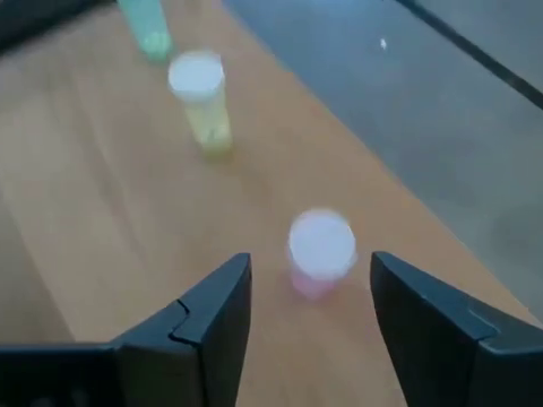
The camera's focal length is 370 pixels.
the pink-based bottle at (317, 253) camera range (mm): 142
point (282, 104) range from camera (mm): 250
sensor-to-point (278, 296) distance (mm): 201
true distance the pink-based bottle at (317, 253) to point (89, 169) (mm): 159
